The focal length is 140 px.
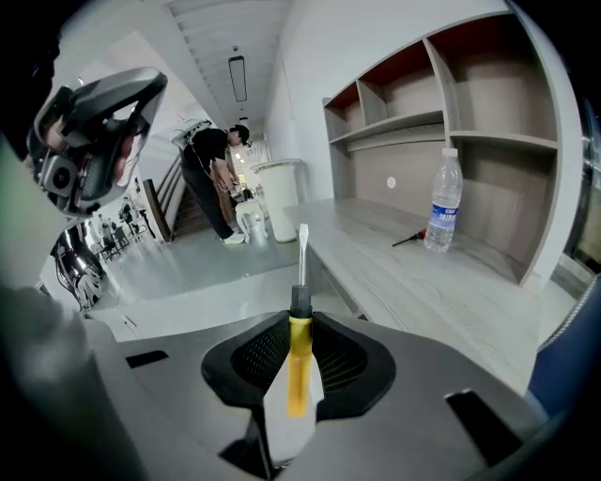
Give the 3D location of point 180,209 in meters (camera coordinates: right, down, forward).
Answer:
(-2.660, -0.721, 2.566)

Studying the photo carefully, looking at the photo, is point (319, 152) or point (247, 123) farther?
point (247, 123)

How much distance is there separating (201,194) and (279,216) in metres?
0.78

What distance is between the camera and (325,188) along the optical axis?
3.840 feet

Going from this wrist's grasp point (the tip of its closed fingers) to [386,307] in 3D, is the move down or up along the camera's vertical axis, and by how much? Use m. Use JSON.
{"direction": "down", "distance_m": 0.042}

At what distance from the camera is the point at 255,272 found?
3.375 ft

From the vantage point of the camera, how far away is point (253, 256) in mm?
1240

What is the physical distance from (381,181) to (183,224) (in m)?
3.29

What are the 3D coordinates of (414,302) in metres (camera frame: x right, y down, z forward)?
(0.170, 0.090, 0.168)

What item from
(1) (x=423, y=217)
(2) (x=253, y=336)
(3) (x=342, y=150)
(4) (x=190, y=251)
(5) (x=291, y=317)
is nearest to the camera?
(2) (x=253, y=336)

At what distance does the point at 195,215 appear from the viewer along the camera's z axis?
8.036 feet

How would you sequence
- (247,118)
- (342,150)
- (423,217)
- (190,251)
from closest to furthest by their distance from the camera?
1. (423,217)
2. (342,150)
3. (190,251)
4. (247,118)

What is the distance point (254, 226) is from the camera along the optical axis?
1937 millimetres

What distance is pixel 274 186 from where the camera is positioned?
1166mm

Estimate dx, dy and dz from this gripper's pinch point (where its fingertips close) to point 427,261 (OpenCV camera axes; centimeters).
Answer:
(26.8, -1.2, 12.5)

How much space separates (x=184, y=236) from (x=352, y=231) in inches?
118.73

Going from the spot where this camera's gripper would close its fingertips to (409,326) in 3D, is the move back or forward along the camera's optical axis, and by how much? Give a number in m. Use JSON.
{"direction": "forward", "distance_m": 0.033}

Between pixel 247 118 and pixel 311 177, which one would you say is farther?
pixel 247 118

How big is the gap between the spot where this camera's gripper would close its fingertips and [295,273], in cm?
95.6

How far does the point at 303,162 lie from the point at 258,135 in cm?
329.5

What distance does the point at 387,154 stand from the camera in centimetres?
48.9

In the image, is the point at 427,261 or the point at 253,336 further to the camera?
the point at 427,261

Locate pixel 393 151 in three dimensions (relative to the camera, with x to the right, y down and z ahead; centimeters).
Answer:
(37.6, -36.1, 45.2)

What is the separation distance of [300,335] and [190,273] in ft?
4.90

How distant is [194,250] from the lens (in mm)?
1592

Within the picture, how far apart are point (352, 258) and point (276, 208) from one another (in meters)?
1.09

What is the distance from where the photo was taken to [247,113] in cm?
253.3
